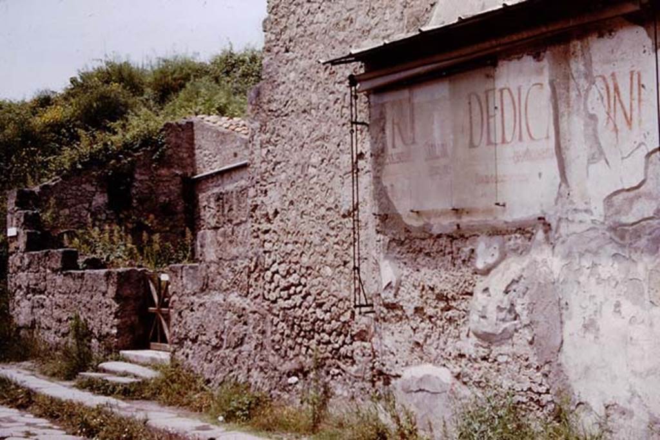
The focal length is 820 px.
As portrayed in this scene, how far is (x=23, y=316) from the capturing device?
1215 cm

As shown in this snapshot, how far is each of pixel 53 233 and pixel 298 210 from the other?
7680 mm

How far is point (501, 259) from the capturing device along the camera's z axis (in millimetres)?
4887

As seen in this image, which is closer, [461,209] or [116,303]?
[461,209]

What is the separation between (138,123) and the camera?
17.8 metres

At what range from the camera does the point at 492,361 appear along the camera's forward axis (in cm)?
496

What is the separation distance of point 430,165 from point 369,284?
3.64ft

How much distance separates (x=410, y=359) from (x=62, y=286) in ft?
22.9

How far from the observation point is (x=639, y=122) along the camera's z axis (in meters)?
4.18

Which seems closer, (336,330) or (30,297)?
(336,330)

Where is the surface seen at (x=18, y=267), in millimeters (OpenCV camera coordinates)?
(-4739, 725, 12508)

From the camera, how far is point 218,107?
21062 millimetres

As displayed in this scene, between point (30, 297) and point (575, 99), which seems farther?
point (30, 297)

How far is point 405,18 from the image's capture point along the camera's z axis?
569 centimetres

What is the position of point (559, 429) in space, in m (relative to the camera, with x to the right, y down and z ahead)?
(1.25, 1.14, 4.48)

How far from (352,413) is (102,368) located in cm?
451

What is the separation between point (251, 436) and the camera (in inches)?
241

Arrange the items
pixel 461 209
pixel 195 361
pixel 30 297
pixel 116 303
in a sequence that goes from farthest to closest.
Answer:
pixel 30 297 > pixel 116 303 > pixel 195 361 > pixel 461 209

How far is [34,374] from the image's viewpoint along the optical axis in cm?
1006

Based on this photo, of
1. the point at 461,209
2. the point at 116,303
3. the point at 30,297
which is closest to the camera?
the point at 461,209

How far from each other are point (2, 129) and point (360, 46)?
15.2 metres

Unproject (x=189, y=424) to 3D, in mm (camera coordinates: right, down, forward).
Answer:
(-1141, 1662, 6691)

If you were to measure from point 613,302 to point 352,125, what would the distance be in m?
2.41
